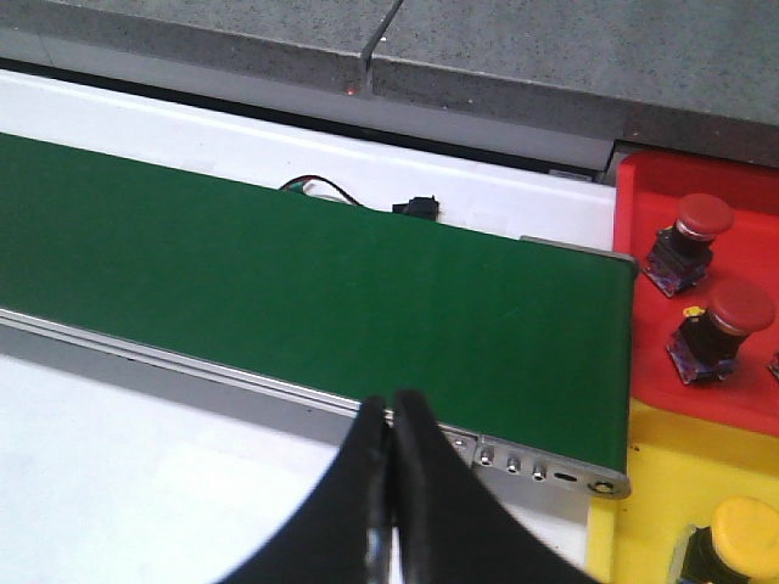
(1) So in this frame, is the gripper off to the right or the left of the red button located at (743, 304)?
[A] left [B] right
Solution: A
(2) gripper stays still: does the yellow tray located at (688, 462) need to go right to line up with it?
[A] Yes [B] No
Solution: B
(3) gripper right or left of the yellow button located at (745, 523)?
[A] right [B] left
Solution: B
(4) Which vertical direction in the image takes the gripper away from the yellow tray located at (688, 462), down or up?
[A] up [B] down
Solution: A
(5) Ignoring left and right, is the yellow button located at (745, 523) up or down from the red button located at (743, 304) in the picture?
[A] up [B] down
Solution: B
